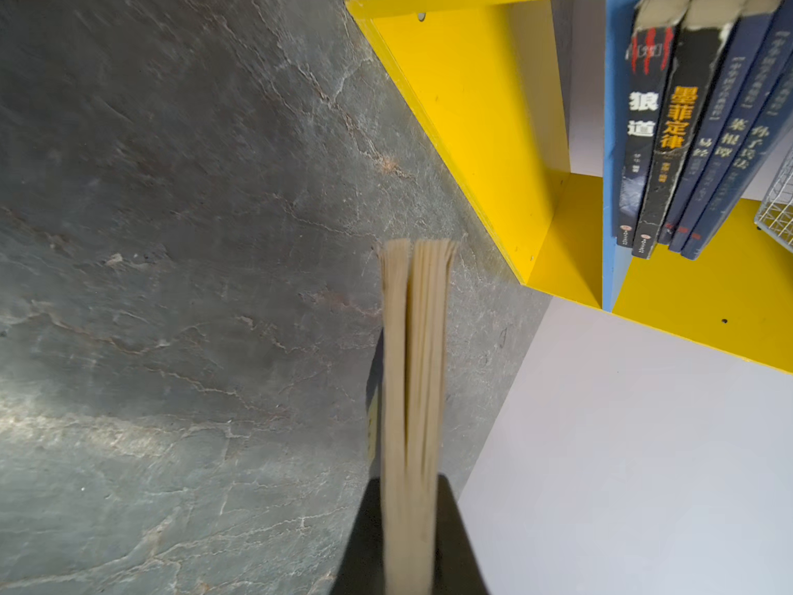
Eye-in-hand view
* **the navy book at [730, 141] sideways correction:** 149 millimetres to the right
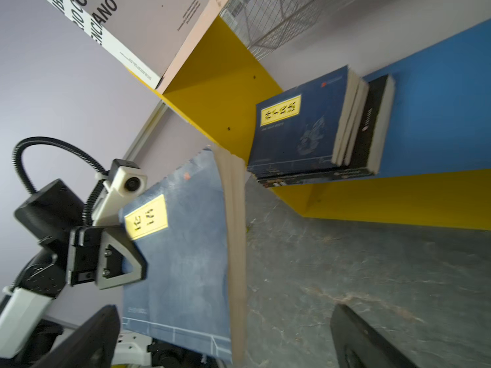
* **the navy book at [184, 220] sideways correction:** 31 millimetres to the left
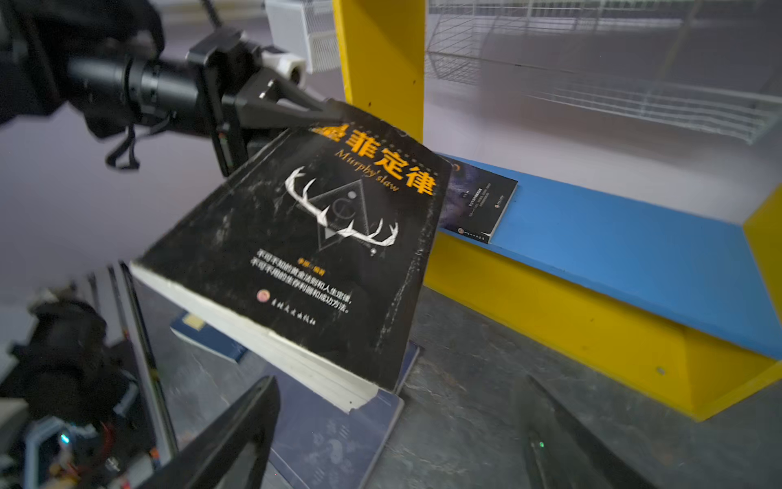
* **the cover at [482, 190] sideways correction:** 140 millimetres to the right
